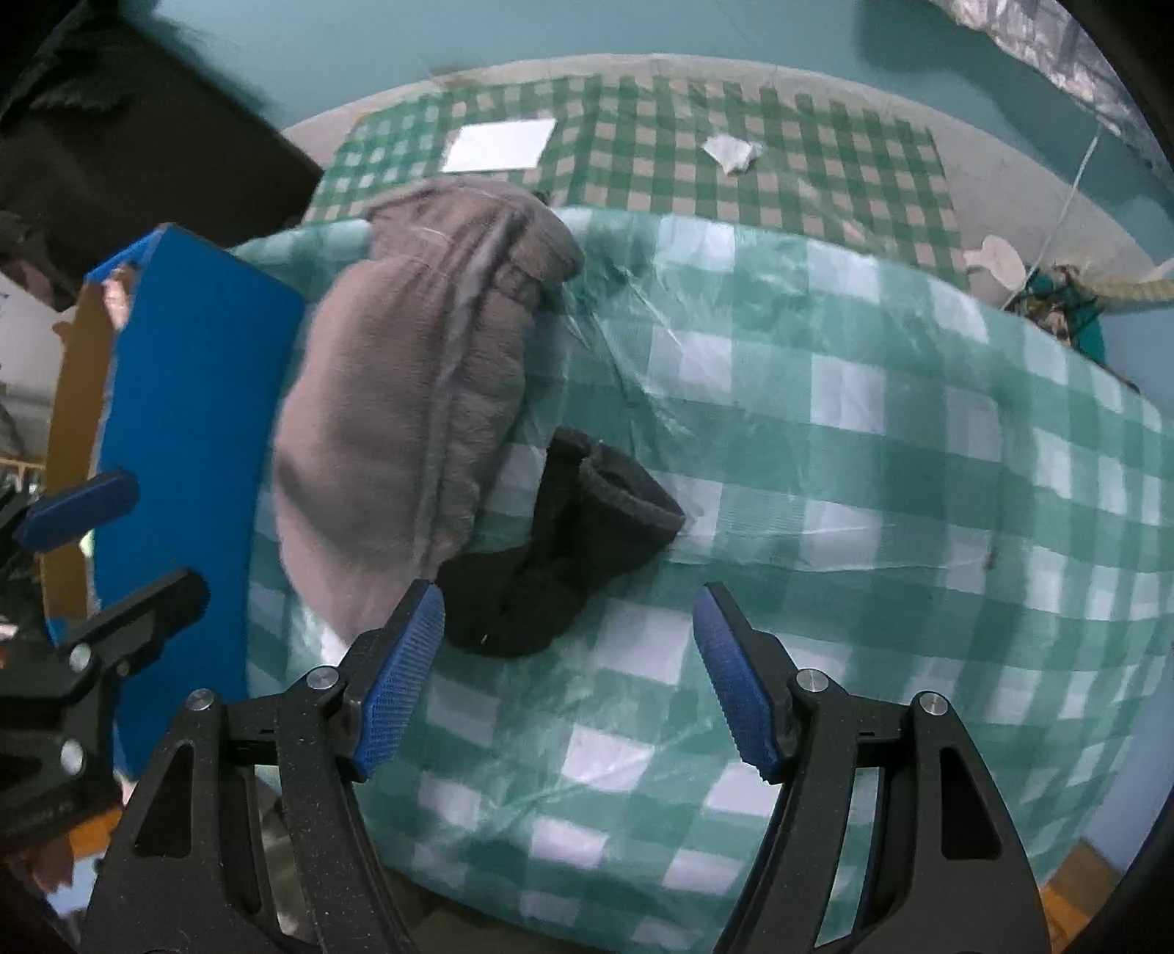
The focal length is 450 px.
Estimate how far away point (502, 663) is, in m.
0.183
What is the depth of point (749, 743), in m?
0.071
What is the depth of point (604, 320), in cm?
18.3
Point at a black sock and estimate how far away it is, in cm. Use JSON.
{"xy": [565, 543], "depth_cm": 15.6}
